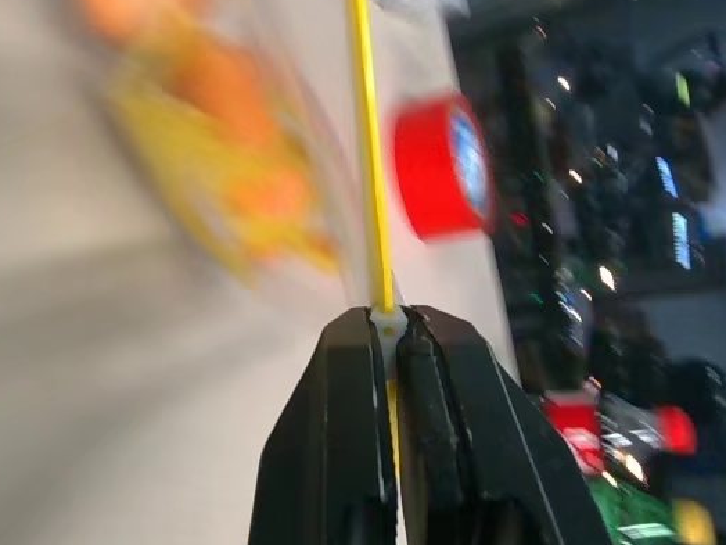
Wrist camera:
Give me the direct distance from the spot at pixel (484, 361) to the spot at pixel (424, 147). In centimetres, please. A rough figure will do.

31 centimeters

Q: distance between the spot at pixel (130, 354) and the spot at pixel (133, 254)? In centimetres, please. A rough figure will do.

3 centimeters

Measure how far the spot at pixel (352, 361) and the spot at pixel (272, 481) are from each other. In centimetres, please. A rough figure will do.

2 centimeters

Does the camera see the spot at pixel (133, 254) from a shorter distance than the spot at pixel (484, 361)?

no

distance from camera to the spot at pixel (130, 354)? In centimetres, please. A rough figure will do.

14 centimeters

